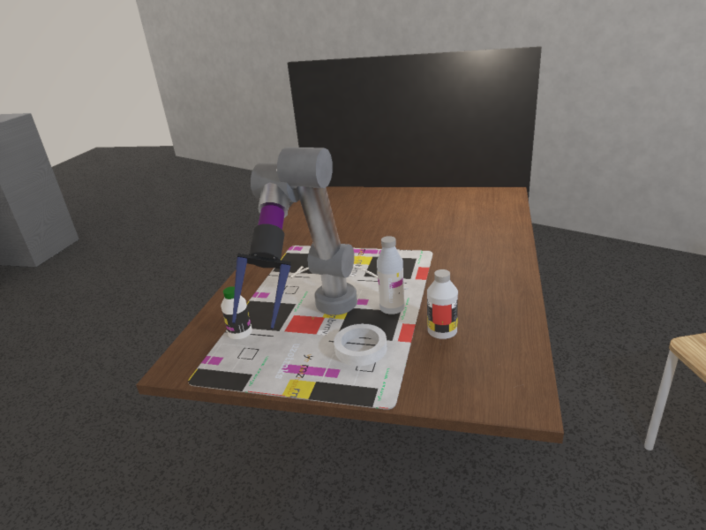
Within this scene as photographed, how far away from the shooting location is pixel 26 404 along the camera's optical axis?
2283 mm

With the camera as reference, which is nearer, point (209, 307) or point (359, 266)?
point (209, 307)

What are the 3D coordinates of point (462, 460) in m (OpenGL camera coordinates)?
(0.392, -0.698, -1.818)

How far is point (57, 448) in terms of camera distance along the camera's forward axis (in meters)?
2.035

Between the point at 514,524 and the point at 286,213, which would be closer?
the point at 286,213

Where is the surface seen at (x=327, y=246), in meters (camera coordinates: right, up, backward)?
(-0.052, 0.039, -1.056)

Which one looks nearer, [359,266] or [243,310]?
[243,310]

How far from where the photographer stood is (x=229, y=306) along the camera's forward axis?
1052 millimetres

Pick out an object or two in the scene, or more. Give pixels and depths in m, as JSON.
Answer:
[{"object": "bottle", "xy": [390, 277], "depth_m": 1.076}]

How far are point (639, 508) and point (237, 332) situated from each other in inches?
55.35

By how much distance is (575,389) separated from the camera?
207.3cm

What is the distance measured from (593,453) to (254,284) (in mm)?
1356

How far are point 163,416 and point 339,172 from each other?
125.9cm

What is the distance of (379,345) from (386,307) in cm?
14.6

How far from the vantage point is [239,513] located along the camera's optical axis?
5.604 ft

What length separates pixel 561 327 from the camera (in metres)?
2.440

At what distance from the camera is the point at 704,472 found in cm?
169.6

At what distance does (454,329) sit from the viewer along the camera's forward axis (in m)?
1.032
